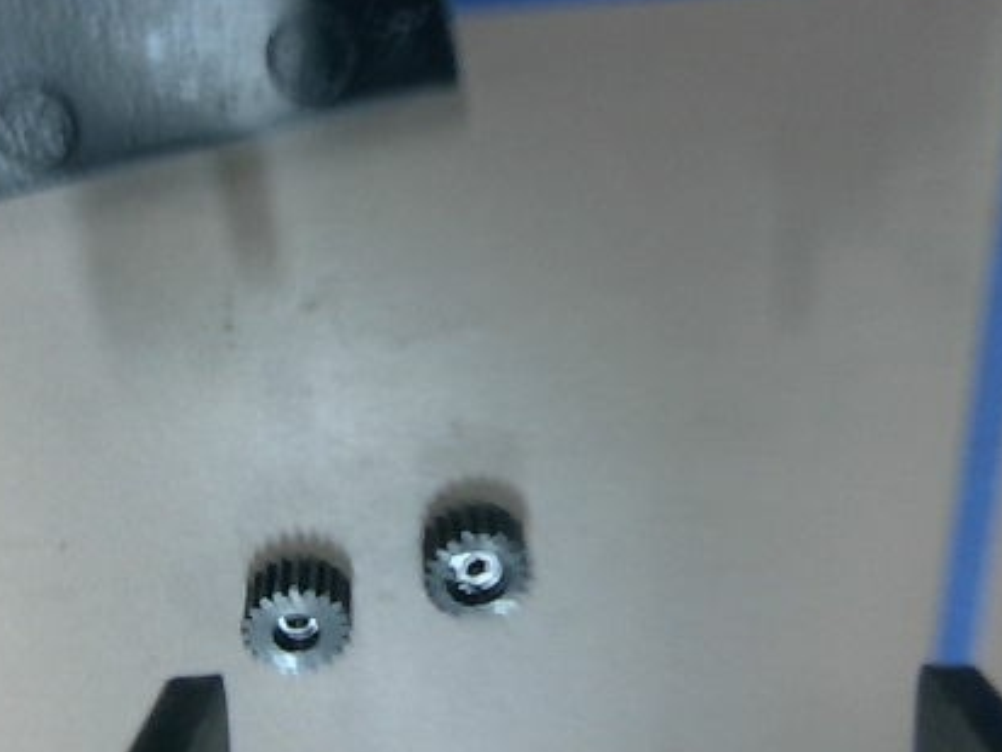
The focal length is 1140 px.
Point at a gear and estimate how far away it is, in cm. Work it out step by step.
Position in the image: (302, 595)
Edge pixels: (243, 614), (350, 614)
Span in pixels = 350 − 243 = 107 px
Real span ≈ 2.1 cm
Distance from the camera = focal length × real span ÷ span in pixels = 1140 × 2.1 ÷ 107 = 22.4 cm
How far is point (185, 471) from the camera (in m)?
0.220
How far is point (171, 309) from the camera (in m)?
0.205
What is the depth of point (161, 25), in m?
0.172
